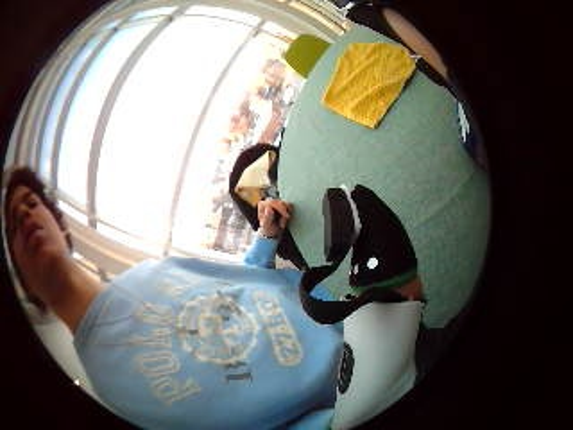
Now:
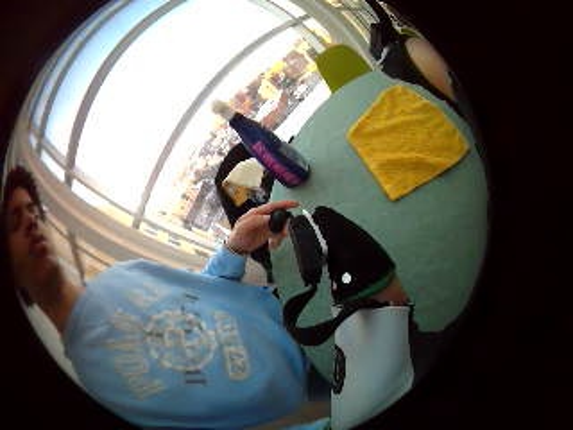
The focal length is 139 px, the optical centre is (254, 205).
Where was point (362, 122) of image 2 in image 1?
[331, 87]
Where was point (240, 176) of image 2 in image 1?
[251, 179]
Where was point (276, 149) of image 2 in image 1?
moved
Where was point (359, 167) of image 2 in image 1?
[339, 122]
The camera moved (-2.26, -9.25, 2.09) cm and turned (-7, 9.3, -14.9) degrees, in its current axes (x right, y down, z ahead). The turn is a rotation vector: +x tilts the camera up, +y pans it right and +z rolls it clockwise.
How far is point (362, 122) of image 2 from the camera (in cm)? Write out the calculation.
Match in image 1: (331, 87)
Lens distortion: too large to triangulate
Estimated depth ≈ 25.5 cm
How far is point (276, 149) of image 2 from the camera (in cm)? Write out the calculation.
Match in image 1: it moved, so can't triangulate
Estimated depth ≈ 32.8 cm
